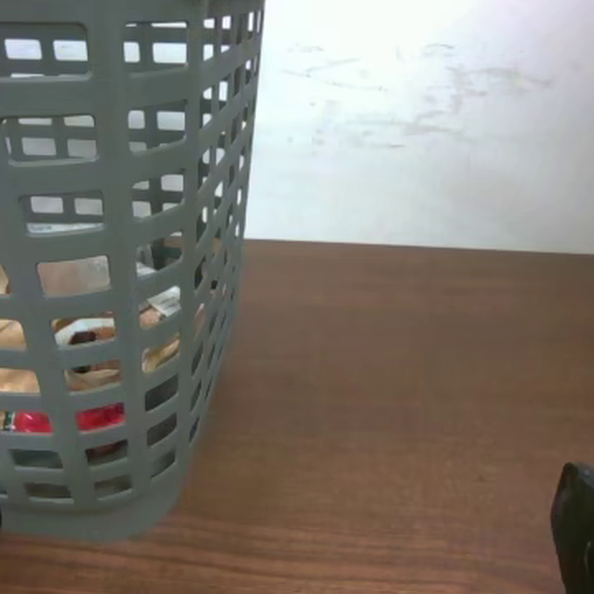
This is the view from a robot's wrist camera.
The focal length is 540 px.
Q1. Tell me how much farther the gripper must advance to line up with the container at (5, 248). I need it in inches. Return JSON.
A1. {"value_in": 3.5}

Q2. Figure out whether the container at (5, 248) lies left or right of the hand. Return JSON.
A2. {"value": "left"}

